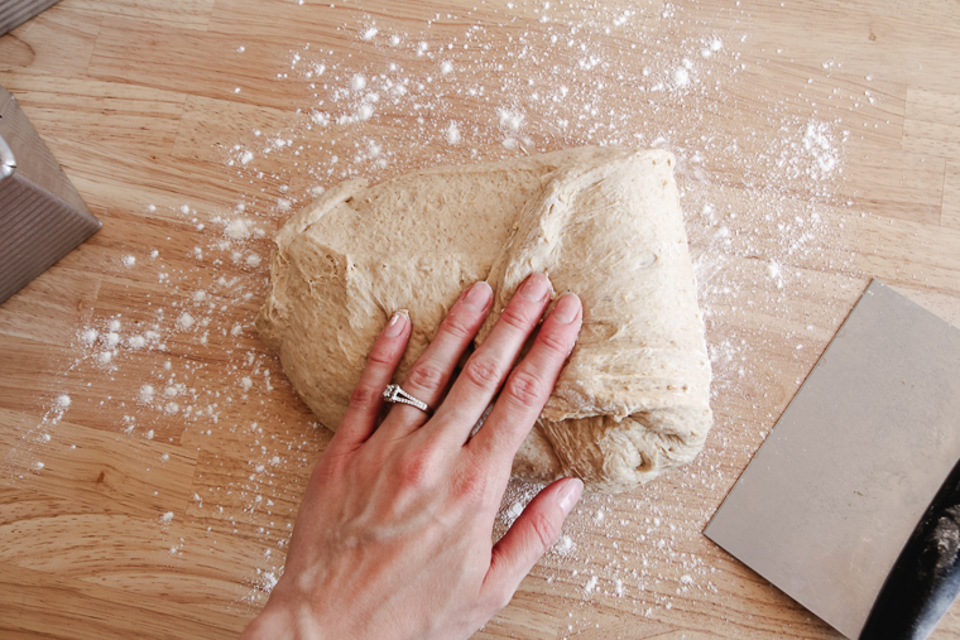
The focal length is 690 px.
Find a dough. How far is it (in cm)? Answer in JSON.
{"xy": [507, 242], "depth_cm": 31.2}
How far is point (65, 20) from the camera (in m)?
0.396
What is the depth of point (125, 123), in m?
0.392
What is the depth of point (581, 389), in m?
0.280
